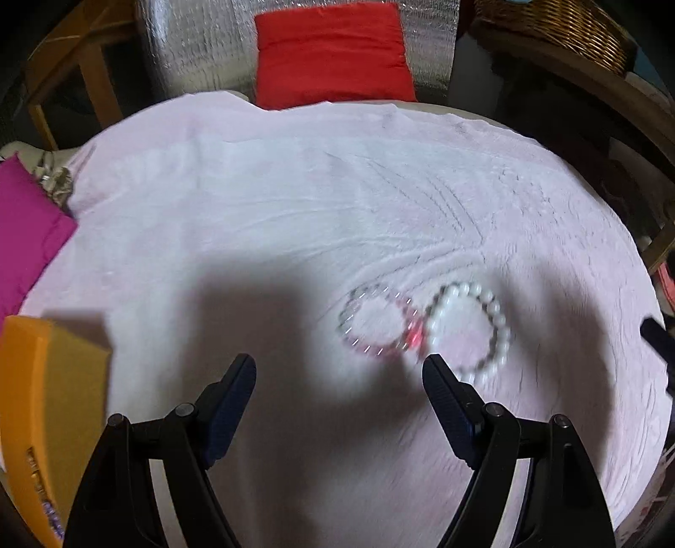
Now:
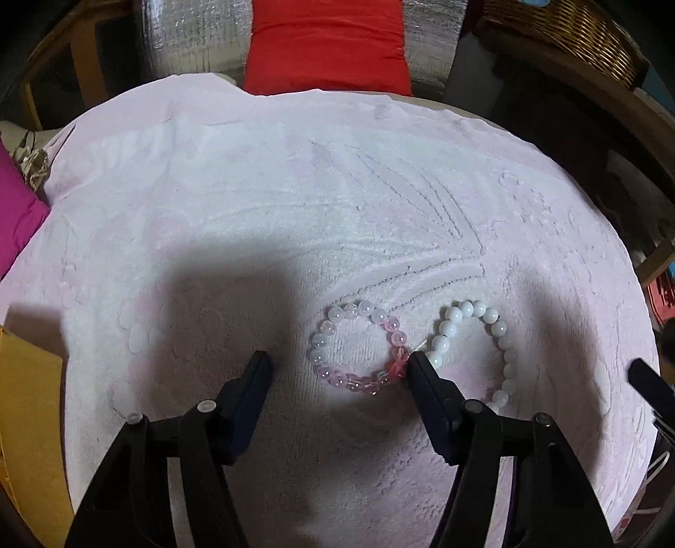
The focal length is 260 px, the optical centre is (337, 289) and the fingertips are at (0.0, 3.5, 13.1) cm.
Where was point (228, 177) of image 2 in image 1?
[256, 189]
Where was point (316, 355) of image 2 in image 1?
[346, 329]
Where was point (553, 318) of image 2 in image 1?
[553, 298]
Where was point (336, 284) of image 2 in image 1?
[359, 273]
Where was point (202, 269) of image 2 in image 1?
[242, 268]
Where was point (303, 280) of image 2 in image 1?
[330, 272]
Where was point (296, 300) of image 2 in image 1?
[326, 287]
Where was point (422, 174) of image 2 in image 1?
[428, 177]
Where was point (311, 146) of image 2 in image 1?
[327, 158]
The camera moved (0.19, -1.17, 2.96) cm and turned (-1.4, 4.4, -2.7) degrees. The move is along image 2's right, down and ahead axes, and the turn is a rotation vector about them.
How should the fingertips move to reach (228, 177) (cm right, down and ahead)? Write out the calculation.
Same point in image 1: (256, 189)
Lens distortion: too large to triangulate
Depth ≈ 19.9 cm
Right of the camera ≈ -9.6 cm
Down from the camera ≈ -9.9 cm
Offset = (right, down, depth) − fingertips = (-9.6, -9.9, 19.9) − (0.0, 3.5, 13.1) = (-9.6, -13.4, 6.8) cm
Between the fingers? no
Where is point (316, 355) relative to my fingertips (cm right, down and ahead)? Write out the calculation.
Same point in image 1: (346, 329)
Lens distortion: small
With the camera's turn undone = (346, 329) rotated by (1.4, -4.4, 2.7) degrees = (324, 322)
Parallax in y = 322 − 355 = -33 px
Pixels from centre = 322 − 289 = 33 px
Depth = (focal length × move down − pixels from centre × move ahead) / parallax = (260 × (-1.17) − 33 × 2.96) / (-33) = (-304.2 − 97.68) / (-33) = -401.88 / (-33) = 12.2 cm
Right of the camera = (x − centre x) × depth / focal length = (316 − 337) × 12.2 / 260 = -1.0 cm
Down from the camera = (y − centre y) × depth / focal length = (355 − 289) × 12.2 / 260 = 3.1 cm
Offset = (right, down, depth) − fingertips = (-1.0, 3.1, 12.2) − (0.0, 3.5, 13.1) = (-1.0, -0.4, -0.9) cm
Between the fingers? yes
